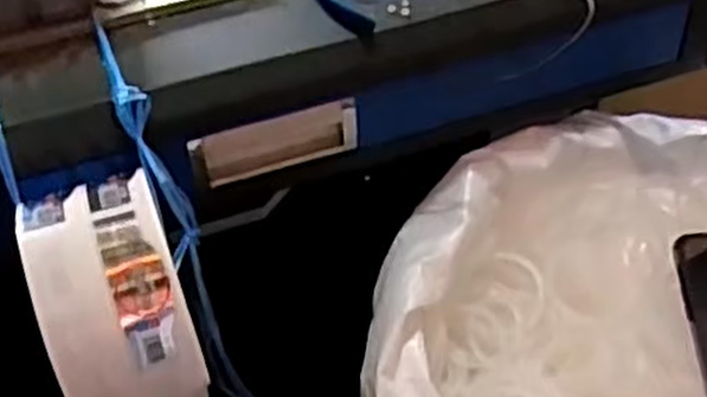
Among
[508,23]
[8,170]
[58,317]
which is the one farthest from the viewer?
[508,23]

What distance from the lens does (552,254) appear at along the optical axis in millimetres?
636

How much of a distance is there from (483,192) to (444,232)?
49 millimetres

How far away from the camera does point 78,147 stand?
1.708 ft

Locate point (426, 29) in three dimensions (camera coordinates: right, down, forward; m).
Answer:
(0.044, -0.102, 0.553)

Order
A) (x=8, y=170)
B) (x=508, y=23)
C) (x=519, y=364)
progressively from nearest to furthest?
(x=8, y=170) < (x=508, y=23) < (x=519, y=364)

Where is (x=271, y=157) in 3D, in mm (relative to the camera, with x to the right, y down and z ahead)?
(-52, -26, 576)

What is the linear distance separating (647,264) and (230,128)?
29.5cm

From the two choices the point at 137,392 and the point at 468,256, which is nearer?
the point at 137,392

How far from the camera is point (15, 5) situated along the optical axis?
1.759 ft

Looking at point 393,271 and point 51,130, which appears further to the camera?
point 393,271

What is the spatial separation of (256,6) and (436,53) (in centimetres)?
11.8

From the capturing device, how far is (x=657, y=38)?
2.082 feet

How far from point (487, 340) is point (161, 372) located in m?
0.252

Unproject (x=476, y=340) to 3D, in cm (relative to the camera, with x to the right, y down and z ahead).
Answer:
(8.6, 9.9, 63.8)

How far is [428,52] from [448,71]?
1.9 cm

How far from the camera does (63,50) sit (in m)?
0.550

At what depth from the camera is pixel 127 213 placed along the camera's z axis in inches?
18.43

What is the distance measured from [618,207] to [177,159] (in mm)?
315

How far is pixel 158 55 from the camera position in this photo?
54.5 cm

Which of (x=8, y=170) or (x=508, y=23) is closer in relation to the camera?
(x=8, y=170)

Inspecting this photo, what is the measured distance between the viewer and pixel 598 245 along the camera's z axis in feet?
2.093

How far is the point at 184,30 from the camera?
564 millimetres
